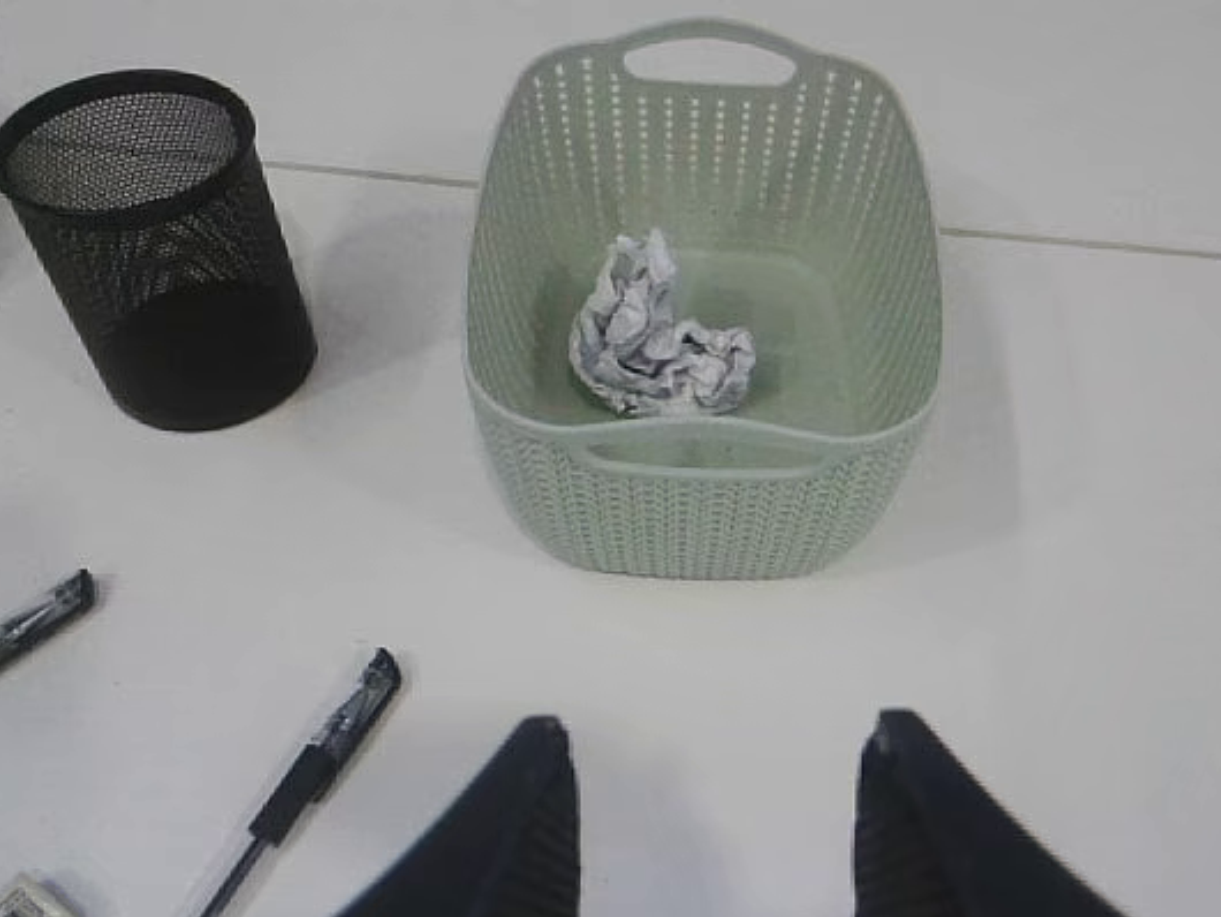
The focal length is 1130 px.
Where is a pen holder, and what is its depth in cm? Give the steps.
Position in the image: (127, 173)
Opposite edges: (63, 302), (265, 192)
Size in pixels = √((265 - 63)² + (302 - 192)²) = 230 px
Actual size ≈ 7.9 cm
Distance from the camera = focal length × actual size / size in pixels = 1130 × 7.9 / 230 = 38.8 cm
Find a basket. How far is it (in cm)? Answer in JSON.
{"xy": [782, 190], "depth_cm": 49.0}
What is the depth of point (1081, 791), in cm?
35.9
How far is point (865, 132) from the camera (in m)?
0.46
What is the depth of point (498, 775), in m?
0.10
